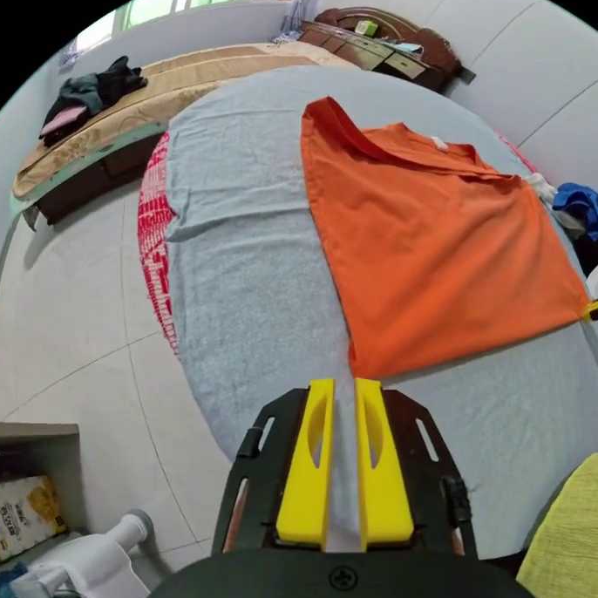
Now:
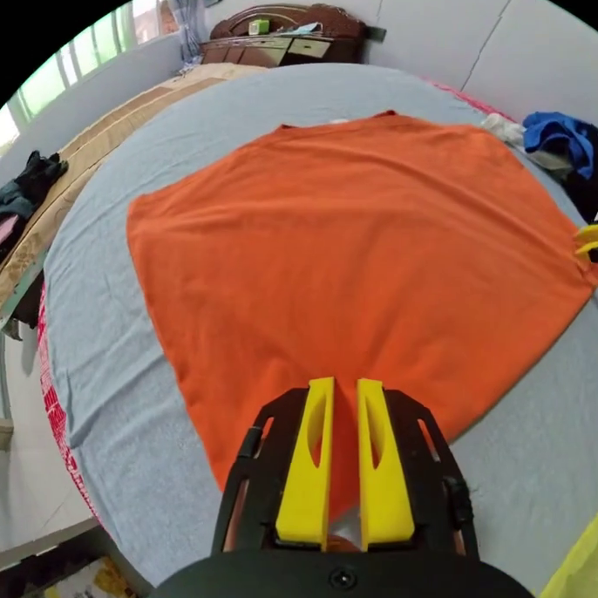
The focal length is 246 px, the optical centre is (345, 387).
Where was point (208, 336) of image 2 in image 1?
[351, 211]
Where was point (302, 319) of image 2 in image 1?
[411, 231]
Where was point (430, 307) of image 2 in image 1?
[478, 262]
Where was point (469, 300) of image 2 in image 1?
[499, 270]
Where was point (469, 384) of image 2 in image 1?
[496, 312]
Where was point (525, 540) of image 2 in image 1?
[523, 452]
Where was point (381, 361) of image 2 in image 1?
[452, 273]
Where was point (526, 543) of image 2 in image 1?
[524, 456]
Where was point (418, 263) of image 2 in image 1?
[474, 238]
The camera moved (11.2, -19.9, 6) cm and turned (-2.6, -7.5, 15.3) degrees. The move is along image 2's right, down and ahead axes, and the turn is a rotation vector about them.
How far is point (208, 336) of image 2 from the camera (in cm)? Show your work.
Match in image 1: (351, 211)
Lens distortion: too large to triangulate
Depth ≈ 21.3 cm
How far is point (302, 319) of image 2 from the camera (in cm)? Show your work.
Match in image 1: (411, 231)
Lens distortion: too large to triangulate
Depth ≈ 22.8 cm
